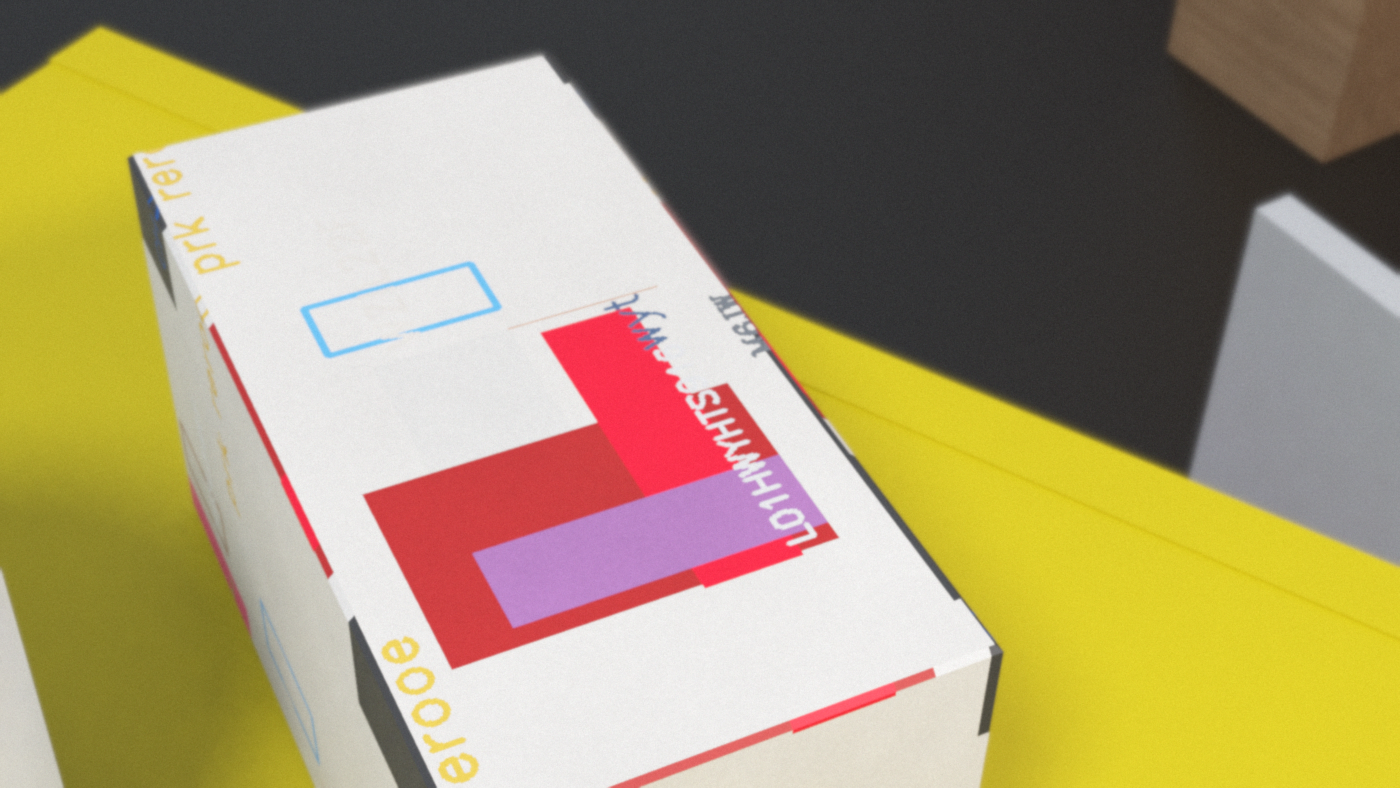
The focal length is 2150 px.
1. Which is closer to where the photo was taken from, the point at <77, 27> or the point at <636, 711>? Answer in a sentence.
Of the point at <77, 27> and the point at <636, 711>, the camera is closer to the point at <636, 711>.
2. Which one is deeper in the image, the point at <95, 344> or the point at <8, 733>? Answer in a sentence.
Out of the point at <8, 733> and the point at <95, 344>, the one further from the camera is the point at <95, 344>.
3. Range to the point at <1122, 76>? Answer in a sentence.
In this image, the depth of the point at <1122, 76> is roughly 2732 millimetres.
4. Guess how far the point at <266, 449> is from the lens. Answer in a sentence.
The picture puts the point at <266, 449> at a depth of 254 millimetres.
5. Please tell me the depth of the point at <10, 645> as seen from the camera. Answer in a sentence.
The point at <10, 645> lies at roughly 238 millimetres from the camera.
